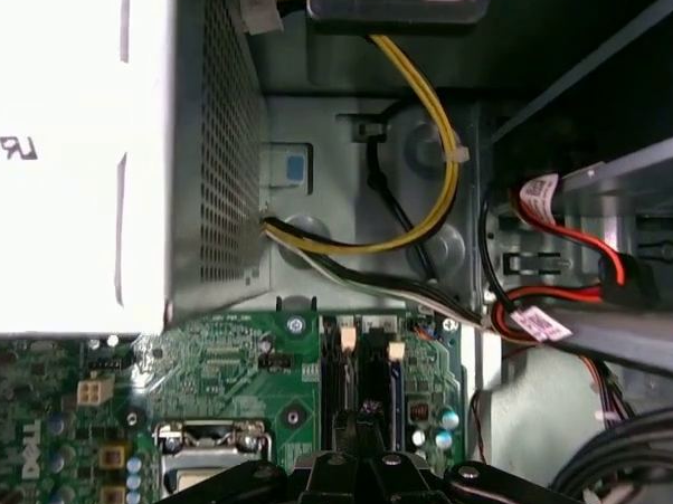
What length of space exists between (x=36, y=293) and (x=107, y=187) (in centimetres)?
2.0

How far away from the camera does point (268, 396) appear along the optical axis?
0.686ft

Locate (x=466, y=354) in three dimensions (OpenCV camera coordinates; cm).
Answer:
(6.5, 5.2, 22.2)

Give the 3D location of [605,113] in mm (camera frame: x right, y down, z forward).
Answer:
(83, -43, 138)

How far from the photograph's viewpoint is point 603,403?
177 millimetres

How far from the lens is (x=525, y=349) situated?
0.749 ft

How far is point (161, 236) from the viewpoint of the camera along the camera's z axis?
69 mm

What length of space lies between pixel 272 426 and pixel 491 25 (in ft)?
0.625

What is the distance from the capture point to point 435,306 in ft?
0.675

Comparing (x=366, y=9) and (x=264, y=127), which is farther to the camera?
(x=264, y=127)

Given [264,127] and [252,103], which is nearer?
[252,103]

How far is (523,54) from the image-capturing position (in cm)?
17.8

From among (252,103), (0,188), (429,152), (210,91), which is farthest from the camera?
(429,152)

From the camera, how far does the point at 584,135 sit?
14.8cm

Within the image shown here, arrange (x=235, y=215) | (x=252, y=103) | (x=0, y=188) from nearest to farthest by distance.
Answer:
1. (x=0, y=188)
2. (x=235, y=215)
3. (x=252, y=103)

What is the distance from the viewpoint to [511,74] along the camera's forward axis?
198 mm

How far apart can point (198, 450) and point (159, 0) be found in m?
0.189

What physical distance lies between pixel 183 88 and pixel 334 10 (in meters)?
0.029

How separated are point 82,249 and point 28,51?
33 millimetres

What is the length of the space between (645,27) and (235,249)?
0.419ft

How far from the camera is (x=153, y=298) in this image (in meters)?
0.069

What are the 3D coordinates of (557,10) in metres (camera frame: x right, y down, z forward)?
(0.072, -0.079, 0.146)

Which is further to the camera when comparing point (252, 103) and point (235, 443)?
point (235, 443)
